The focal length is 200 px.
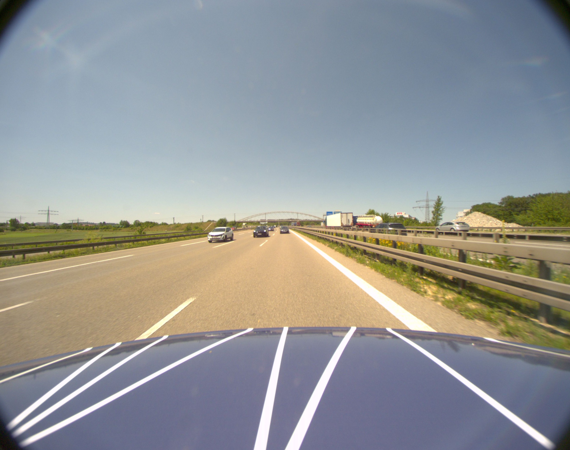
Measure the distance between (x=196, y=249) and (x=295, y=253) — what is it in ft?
29.8

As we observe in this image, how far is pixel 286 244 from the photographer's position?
697 inches

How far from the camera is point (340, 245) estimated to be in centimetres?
1357

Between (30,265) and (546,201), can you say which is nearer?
(30,265)

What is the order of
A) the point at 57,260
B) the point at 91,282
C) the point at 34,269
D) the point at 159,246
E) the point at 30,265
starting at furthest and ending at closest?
the point at 159,246 > the point at 57,260 > the point at 30,265 > the point at 34,269 > the point at 91,282

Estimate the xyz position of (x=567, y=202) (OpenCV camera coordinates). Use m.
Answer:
(56.78, -4.95, 40.39)

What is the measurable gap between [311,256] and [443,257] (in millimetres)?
5400

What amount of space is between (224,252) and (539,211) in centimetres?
6403

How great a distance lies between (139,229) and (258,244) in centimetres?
4294

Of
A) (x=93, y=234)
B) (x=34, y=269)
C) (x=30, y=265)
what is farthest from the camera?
(x=93, y=234)

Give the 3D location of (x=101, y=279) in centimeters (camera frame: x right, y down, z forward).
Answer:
(-648, 184, 704)

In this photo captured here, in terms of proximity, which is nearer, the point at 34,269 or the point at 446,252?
the point at 446,252

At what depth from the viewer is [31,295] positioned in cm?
551

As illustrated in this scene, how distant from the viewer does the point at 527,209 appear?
145ft

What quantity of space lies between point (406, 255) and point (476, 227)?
21.7 meters

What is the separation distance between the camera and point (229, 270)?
784cm

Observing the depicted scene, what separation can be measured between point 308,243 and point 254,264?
9068mm

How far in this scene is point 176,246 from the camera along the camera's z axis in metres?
18.6

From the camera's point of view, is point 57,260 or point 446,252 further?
point 57,260

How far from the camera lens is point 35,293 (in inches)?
225

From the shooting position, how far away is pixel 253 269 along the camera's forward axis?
782 cm

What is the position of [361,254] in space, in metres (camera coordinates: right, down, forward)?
(3.73, 1.37, 9.95)

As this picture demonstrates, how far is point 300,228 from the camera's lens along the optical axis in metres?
43.9
